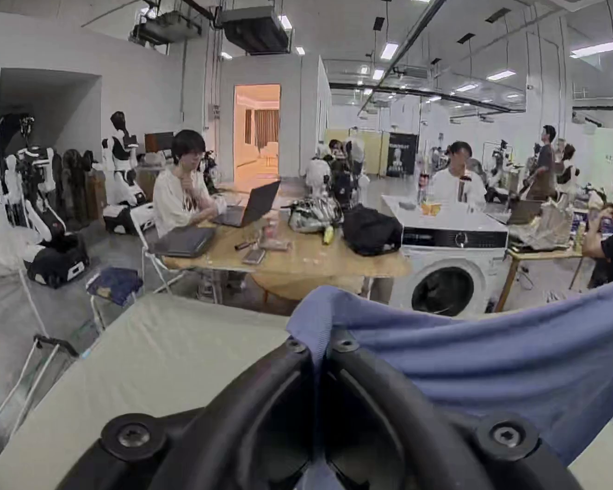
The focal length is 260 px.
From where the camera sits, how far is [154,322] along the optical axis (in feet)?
2.747

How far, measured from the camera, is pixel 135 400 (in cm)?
53.3

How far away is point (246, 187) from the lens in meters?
5.390

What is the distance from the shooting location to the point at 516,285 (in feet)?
6.754

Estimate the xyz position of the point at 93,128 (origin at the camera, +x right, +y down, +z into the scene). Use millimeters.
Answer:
(-3578, -1780, 3132)

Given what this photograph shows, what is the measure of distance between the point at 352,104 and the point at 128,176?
6.419 m

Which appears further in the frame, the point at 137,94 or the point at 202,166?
the point at 137,94

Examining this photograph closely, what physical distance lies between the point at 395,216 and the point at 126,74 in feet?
16.582

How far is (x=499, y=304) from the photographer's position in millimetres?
1219

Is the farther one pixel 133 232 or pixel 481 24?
pixel 481 24

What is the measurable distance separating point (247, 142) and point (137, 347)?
620.8cm

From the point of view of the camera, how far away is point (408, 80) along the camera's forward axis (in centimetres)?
649.8

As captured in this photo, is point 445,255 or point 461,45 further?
point 461,45

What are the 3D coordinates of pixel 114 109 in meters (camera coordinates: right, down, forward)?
(-3.306, -2.163, 3.269)

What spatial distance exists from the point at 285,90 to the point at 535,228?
5.514 m

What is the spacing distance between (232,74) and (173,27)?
6.063 feet

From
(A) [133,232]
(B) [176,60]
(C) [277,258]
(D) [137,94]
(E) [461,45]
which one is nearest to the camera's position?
(C) [277,258]

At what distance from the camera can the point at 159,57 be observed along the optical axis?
3.886 meters

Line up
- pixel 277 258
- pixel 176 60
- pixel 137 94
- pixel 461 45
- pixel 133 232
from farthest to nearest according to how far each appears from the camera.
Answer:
pixel 461 45
pixel 176 60
pixel 137 94
pixel 133 232
pixel 277 258

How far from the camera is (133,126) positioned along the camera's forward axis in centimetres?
380.0

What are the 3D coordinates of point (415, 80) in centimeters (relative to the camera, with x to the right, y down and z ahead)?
(332.9, -495.9, 648.6)

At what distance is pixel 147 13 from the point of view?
289.1cm

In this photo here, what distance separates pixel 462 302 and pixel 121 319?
1.575 m
